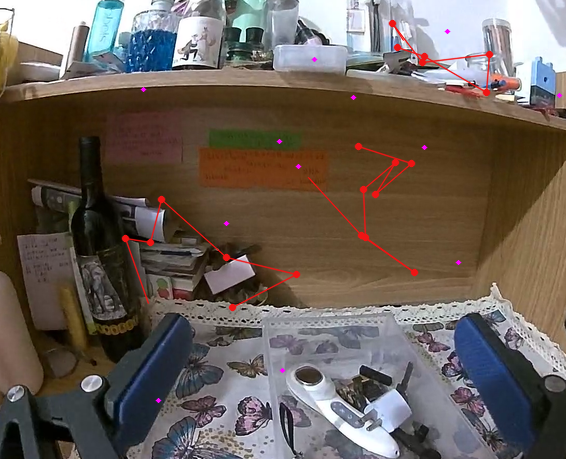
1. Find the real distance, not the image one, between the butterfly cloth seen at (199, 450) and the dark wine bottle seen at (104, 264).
22.9 cm
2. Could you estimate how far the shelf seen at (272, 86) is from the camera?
26.5 cm
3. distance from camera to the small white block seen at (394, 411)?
25.7 cm
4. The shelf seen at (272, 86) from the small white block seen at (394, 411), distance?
32.7 cm
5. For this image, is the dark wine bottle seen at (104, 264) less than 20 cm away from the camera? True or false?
false
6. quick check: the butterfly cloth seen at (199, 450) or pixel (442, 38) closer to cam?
the butterfly cloth seen at (199, 450)
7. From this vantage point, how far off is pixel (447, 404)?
27.7 cm
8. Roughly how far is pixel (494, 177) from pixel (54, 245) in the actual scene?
72.9 cm
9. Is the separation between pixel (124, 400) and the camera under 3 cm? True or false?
false
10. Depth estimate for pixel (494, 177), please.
49.2 cm
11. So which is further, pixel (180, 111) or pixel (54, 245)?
pixel (180, 111)
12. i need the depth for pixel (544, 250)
35.8 cm
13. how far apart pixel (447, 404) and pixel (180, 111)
54.6 cm
